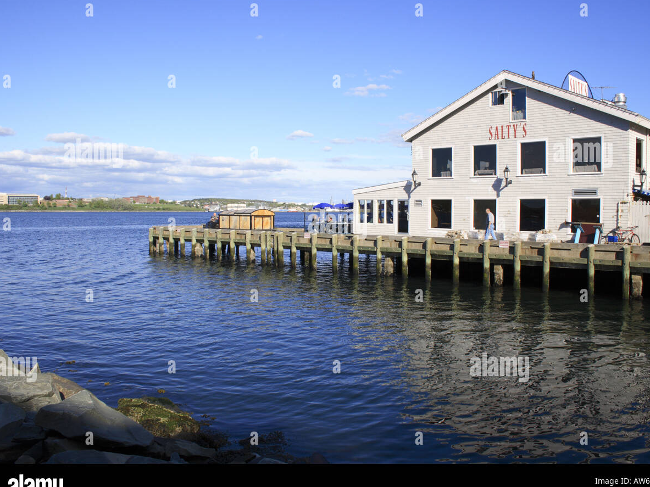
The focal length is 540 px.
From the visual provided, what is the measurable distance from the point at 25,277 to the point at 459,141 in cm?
2633

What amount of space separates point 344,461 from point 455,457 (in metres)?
1.75

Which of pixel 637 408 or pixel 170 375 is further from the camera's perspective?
pixel 170 375

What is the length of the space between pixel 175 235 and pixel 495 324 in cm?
2969

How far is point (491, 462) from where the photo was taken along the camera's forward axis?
26.8 ft

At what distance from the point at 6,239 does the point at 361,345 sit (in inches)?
2679

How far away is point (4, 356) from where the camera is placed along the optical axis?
35.5 ft

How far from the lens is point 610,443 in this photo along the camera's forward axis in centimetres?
886

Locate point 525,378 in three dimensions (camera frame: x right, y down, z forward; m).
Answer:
(4.66, 3.13, 12.40)

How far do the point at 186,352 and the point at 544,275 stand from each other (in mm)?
15053

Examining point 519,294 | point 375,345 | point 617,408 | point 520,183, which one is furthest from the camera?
point 520,183

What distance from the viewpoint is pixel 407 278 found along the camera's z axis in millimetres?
27686

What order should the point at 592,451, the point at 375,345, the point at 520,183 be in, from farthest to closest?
the point at 520,183, the point at 375,345, the point at 592,451

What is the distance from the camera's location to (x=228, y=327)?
60.3ft

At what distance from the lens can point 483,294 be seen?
23.3 metres

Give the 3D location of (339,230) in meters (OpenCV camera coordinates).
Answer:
(0.97, -0.89, 36.69)

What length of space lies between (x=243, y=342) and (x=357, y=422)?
705 cm

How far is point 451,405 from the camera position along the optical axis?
1070 centimetres

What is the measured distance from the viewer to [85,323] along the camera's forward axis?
1953 centimetres

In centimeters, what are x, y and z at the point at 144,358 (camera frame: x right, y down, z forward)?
(-492, 313, 1480)

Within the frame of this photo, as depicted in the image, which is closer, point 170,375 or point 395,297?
point 170,375

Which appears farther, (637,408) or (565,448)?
(637,408)

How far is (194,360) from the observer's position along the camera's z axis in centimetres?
1447
